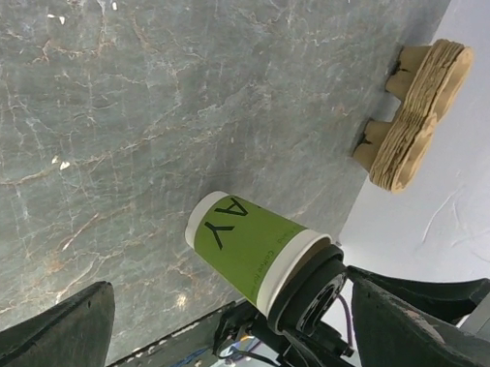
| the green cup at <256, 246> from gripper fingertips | 18.8 centimetres. |
